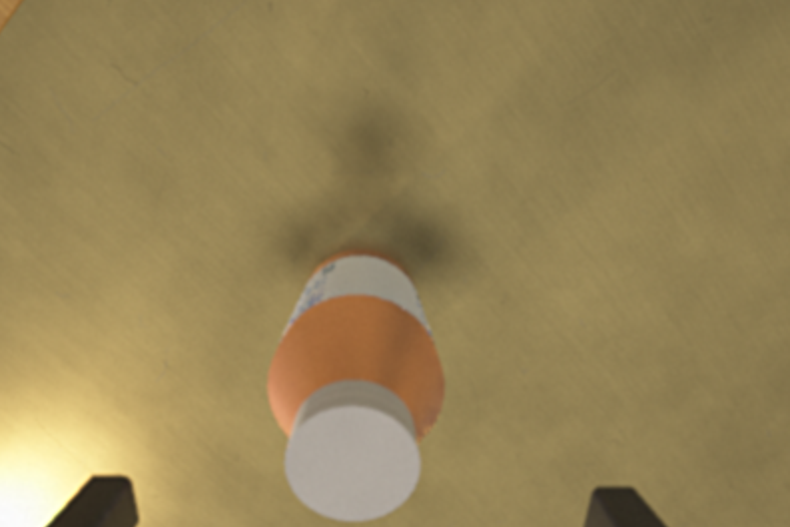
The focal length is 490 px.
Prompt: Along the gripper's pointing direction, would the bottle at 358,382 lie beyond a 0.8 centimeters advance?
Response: yes

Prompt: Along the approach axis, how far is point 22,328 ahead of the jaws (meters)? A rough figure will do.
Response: It's 0.13 meters.

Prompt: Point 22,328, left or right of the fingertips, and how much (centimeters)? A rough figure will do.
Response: Something like 16 centimeters to the left.

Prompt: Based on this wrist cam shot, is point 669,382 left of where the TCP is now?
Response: no

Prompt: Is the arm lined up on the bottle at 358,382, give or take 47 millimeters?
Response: yes

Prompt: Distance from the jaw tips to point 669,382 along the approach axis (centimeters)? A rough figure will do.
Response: Estimated 13 centimeters.

